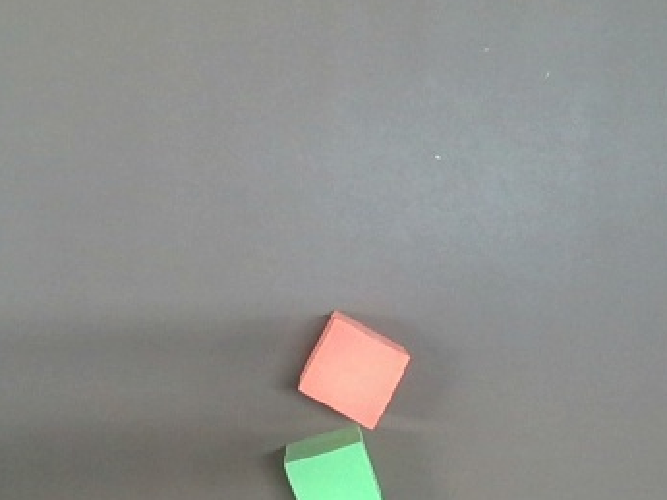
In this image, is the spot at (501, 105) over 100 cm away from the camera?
nope
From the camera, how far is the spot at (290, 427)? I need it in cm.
58.4
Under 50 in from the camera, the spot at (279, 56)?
yep
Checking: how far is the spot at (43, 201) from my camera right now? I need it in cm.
58.4
